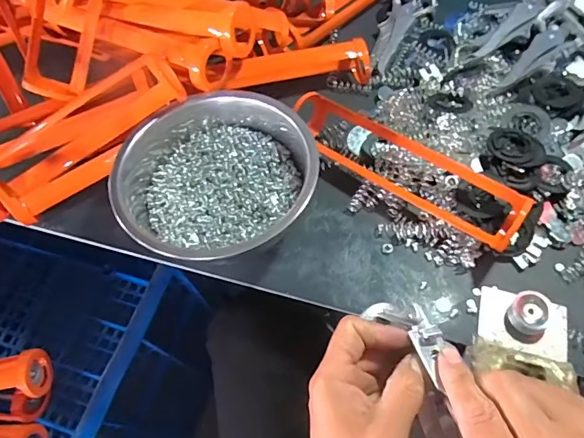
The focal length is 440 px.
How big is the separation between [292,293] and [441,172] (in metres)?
0.194

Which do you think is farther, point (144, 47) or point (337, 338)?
point (144, 47)

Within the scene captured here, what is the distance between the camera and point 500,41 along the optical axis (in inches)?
20.44

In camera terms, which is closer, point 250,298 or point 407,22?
point 250,298

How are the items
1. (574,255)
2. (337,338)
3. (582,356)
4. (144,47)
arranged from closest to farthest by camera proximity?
(337,338) < (582,356) < (574,255) < (144,47)

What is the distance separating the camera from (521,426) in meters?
0.212

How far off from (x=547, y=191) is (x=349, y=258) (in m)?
0.206

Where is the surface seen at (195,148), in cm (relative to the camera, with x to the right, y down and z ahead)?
(-10.1, -7.5, 46.8)

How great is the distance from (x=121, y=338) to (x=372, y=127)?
1.436 ft

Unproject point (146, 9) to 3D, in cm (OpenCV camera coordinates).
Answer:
(-14.9, -21.7, 46.1)

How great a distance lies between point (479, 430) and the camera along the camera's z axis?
0.217 meters

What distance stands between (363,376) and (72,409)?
18.35 inches

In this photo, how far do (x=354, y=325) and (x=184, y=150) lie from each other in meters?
0.283

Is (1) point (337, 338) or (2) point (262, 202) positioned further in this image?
(2) point (262, 202)

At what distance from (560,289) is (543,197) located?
9.1cm

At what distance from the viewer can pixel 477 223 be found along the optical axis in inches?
16.52

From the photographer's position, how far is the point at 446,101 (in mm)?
477

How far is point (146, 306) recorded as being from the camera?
620 mm

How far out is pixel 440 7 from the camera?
0.627 meters

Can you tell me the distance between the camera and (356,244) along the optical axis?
0.436 meters

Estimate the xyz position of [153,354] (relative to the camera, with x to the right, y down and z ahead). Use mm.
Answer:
(-211, 207, 683)

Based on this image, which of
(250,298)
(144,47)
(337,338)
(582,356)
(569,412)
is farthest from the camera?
(250,298)

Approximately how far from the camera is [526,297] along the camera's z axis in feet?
1.208
